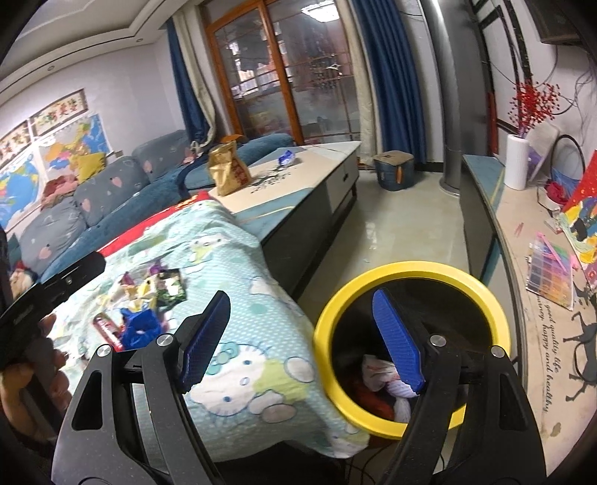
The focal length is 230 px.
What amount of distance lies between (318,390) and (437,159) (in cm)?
207.3

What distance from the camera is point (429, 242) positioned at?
108.1 centimetres

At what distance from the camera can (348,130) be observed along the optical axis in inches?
84.61

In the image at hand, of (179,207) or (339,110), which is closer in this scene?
(179,207)

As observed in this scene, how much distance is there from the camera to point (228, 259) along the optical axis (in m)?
0.366

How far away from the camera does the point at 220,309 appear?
0.096 m

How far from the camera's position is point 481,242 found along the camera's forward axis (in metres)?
0.603

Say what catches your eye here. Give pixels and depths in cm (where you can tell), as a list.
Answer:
- blue wrapper [286, 157]: 125.5 cm
- low table [299, 194]: 89.6 cm
- long cabinet [522, 239]
- gold bag [228, 170]: 105.3 cm
- box [394, 170]: 152.2 cm

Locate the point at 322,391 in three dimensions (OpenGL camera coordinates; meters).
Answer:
(0.026, -0.159, -0.199)

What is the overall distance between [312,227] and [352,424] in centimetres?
85.1

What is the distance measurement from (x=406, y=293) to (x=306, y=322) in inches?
6.88

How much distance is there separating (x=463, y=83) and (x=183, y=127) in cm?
336.4

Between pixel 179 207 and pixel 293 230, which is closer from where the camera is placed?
pixel 179 207

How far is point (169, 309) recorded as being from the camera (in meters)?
0.292

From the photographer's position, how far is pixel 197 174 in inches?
74.38

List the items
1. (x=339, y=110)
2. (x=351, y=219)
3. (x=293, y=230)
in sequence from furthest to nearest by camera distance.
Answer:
(x=339, y=110), (x=351, y=219), (x=293, y=230)

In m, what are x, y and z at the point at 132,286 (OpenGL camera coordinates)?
(-0.300, -0.089, -0.332)
